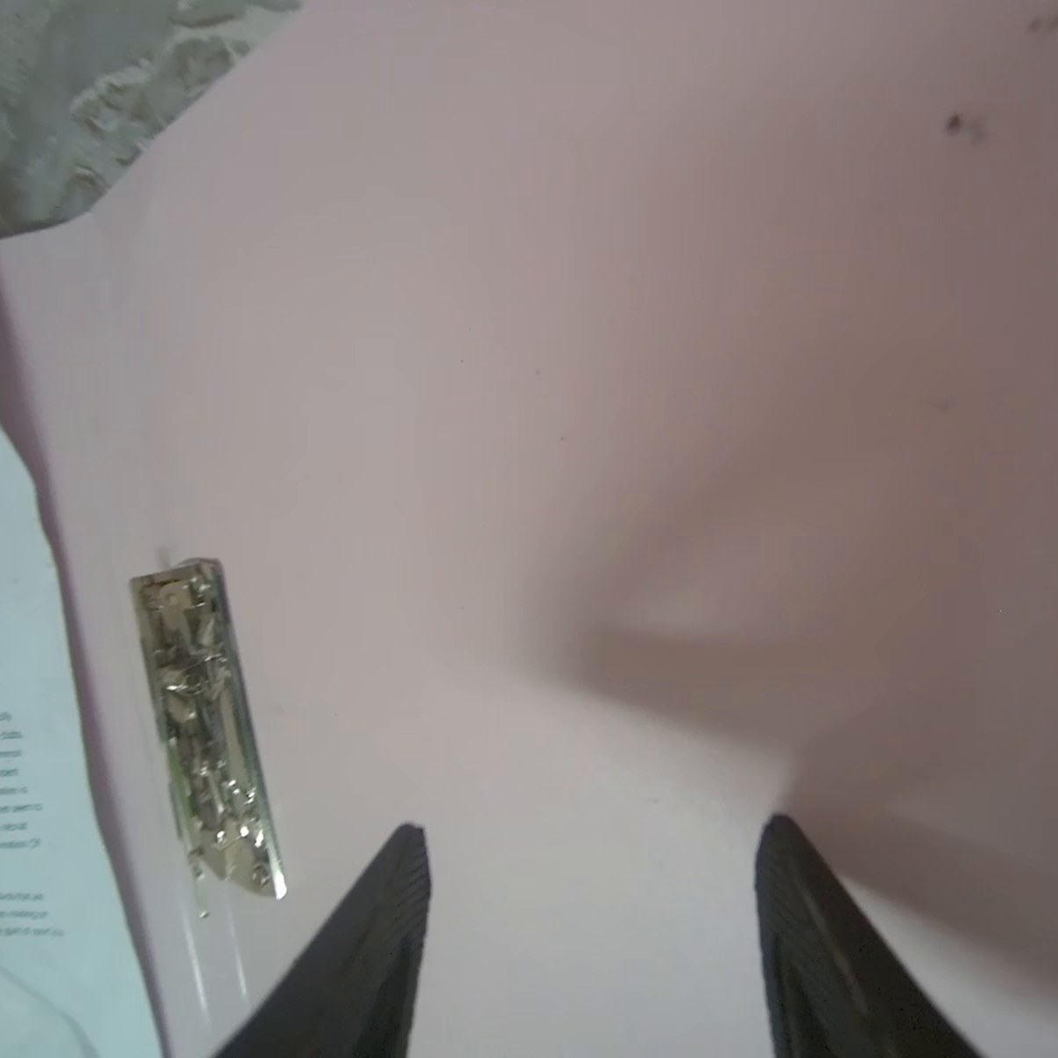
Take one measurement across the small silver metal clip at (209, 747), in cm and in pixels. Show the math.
Physical size ≈ 9.4 cm
Opposite edges: (173, 568), (237, 884)
Size in the image = √((237 − 173)² + (884 − 568)²) = 322 px
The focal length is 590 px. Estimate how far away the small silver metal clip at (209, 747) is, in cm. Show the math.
Depth = focal length × physical size / size in the image = 590 × 9.4 / 322 = 17.2 cm
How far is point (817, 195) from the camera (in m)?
0.10
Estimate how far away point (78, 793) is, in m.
0.20
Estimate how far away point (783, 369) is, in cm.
10.3
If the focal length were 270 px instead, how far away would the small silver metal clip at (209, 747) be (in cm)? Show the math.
Depth = focal length × physical size / size in the image = 270 × 9.4 / 322 = 7.9 cm
